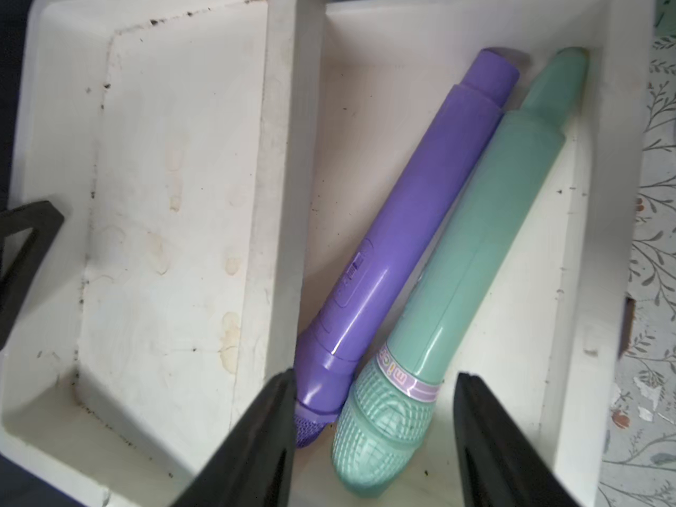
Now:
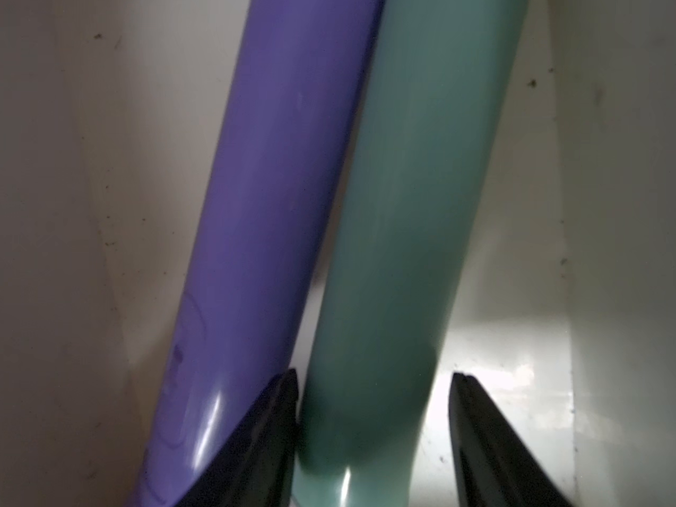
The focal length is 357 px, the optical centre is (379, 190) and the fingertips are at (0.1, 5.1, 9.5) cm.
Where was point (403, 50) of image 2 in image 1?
[499, 163]
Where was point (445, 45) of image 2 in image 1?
[518, 167]
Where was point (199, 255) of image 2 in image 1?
[382, 225]
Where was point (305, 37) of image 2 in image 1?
[457, 146]
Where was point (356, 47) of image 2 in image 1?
[478, 155]
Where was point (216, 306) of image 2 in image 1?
[384, 250]
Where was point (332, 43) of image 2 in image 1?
[468, 151]
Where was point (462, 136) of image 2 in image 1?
[517, 208]
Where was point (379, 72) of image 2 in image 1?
[486, 169]
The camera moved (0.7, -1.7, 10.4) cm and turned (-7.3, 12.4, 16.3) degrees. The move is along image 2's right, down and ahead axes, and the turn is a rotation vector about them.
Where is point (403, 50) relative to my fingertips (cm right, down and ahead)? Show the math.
Match in image 1: (499, 163)
Lens distortion: small, but non-square pixels can throw off triangulation
Depth ≈ 7.9 cm
Right of the camera ≈ 0.5 cm
Down from the camera ≈ -2.9 cm
Offset = (right, down, depth) - fingertips = (0.5, -2.9, 7.9) - (0.1, 5.1, 9.5) = (0.4, -8.0, -1.6) cm
Would the fingertips close on that exact spot? no
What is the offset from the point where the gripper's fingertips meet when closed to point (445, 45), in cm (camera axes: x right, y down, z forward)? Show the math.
Match in image 1: (518, 167)
Lens distortion: small, but non-square pixels can throw off triangulation
Depth ≈ 7.6 cm
Right of the camera ≈ 1.4 cm
Down from the camera ≈ -2.9 cm
Offset = (right, down, depth) - fingertips = (1.4, -2.9, 7.6) - (0.1, 5.1, 9.5) = (1.3, -8.0, -1.9) cm
Would the fingertips close on that exact spot? no
